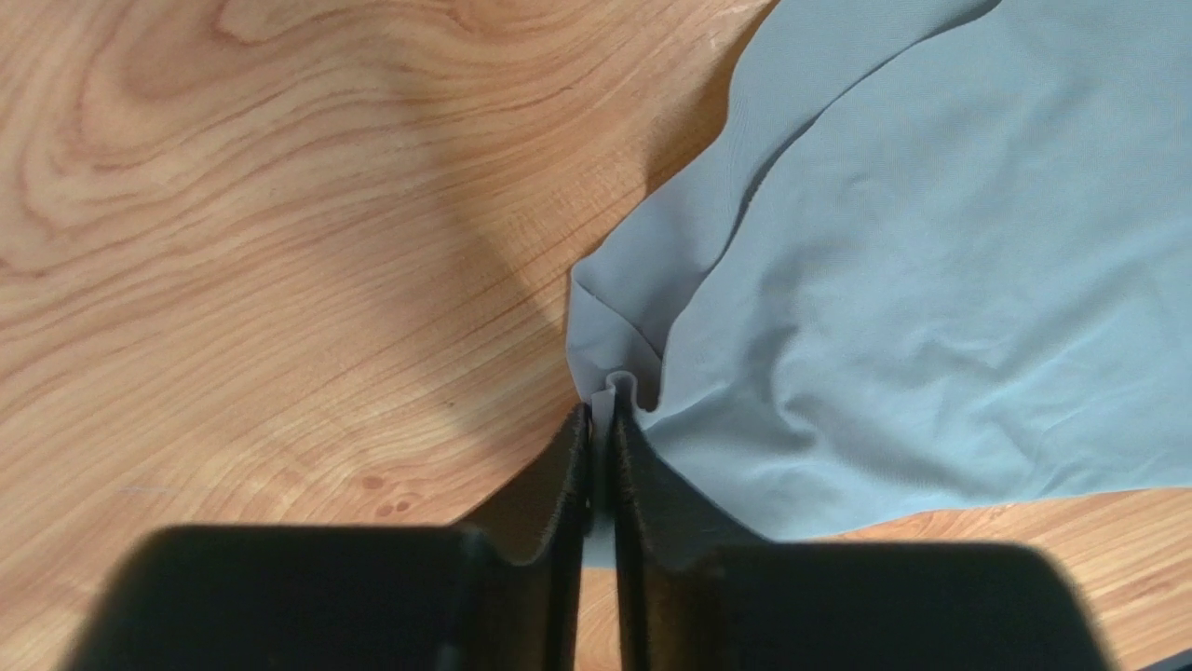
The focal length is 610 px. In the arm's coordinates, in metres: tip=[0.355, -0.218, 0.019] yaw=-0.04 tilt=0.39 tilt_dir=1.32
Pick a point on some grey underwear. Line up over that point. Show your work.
Grey underwear: pixel (910, 280)
Going straight down, the gripper lands at: (599, 402)
Gap right in the picture ≈ 0.075 m
Gap up in the picture ≈ 0.032 m
Picture right, in the arm's axes = (cos(yaw), sin(yaw)) = (cos(-0.04), sin(-0.04)) = (0.999, -0.040)
Picture up, in the arm's axes = (-sin(yaw), cos(yaw)) = (0.040, 0.999)
Move = gap right × picture right + gap up × picture up = 0.075 × (0.999, -0.040) + 0.032 × (0.040, 0.999) = (0.076, 0.029) m
Target = tip + move = (0.355, -0.218) + (0.076, 0.029) = (0.431, -0.189) m
Length of the move = √(0.076² + 0.029²) = 0.081 m
Lined up to begin with (within 0.02 m)? 0.081 ≥ 0.02, so no
